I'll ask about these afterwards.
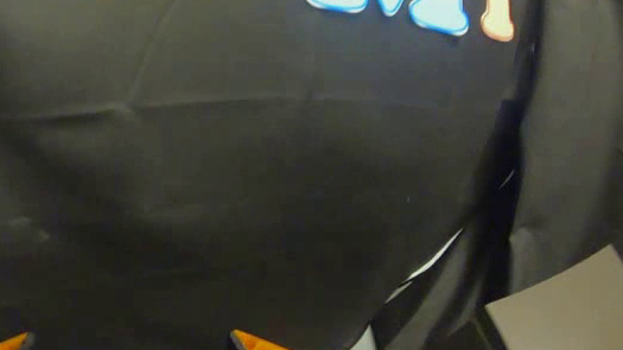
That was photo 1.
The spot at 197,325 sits 31.3in from the camera.
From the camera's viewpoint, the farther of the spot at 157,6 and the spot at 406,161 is the spot at 406,161.
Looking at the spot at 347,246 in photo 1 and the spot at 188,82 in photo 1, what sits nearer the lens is the spot at 188,82 in photo 1.
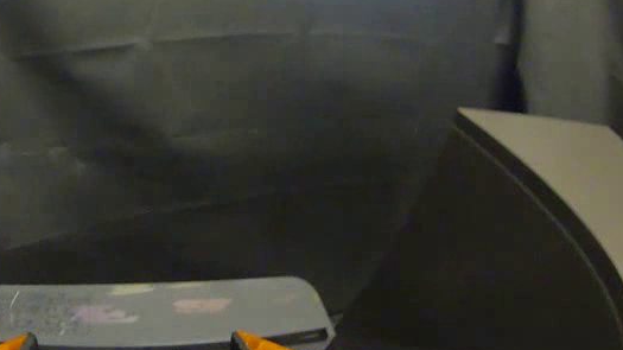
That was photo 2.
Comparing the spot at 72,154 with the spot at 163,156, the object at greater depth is the spot at 163,156.
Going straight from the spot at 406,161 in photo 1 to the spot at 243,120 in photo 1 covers 15.7in.
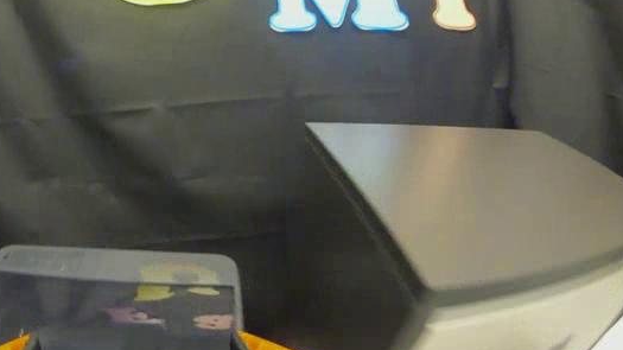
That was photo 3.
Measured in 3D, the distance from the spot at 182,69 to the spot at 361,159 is 24.2in.
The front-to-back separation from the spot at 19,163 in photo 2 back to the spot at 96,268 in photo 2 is 7.5in.
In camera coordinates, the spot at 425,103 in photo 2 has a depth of 36.2in.
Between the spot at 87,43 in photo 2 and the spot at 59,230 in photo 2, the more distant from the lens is the spot at 59,230 in photo 2.
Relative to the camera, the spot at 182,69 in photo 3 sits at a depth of 32.3in.
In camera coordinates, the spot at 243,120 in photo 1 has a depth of 23.3in.
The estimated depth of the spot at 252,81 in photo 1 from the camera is 22.4in.
